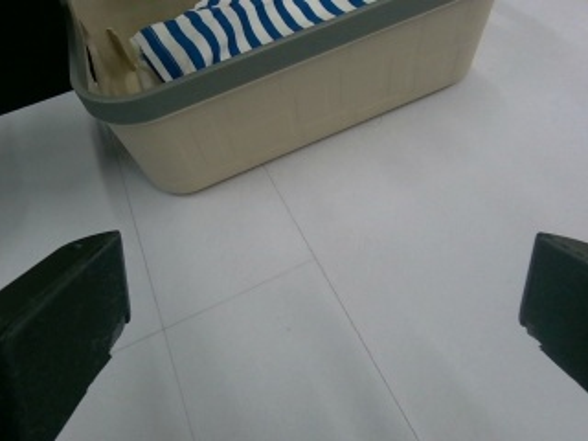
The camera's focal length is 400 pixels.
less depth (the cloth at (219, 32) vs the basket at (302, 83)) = the basket
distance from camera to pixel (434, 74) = 26.5 centimetres
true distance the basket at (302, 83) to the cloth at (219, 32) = 11.6 centimetres
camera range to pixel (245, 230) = 24.3 centimetres
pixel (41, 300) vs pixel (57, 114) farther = pixel (57, 114)
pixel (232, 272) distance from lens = 22.9 centimetres
